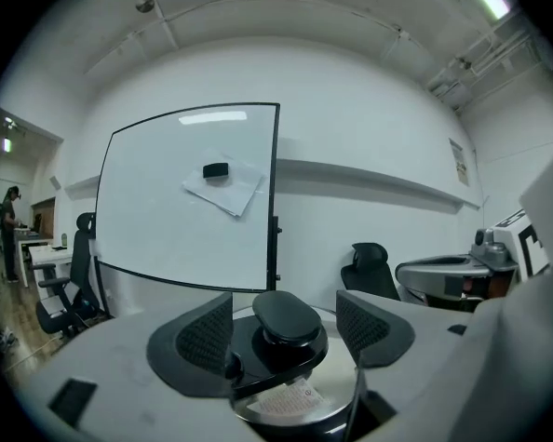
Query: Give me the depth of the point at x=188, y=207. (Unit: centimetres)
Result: The point at x=188, y=207 sits about 55.6 cm away.
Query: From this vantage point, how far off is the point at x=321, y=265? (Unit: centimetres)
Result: Depth: 85.7 cm.
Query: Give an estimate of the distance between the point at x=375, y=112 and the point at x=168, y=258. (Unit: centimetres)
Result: They're about 159.6 cm apart.
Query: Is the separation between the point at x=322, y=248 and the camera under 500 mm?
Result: No.
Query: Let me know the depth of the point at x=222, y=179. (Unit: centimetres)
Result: The camera is 55.9 cm from the point at x=222, y=179.
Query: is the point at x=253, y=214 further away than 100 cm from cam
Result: No.
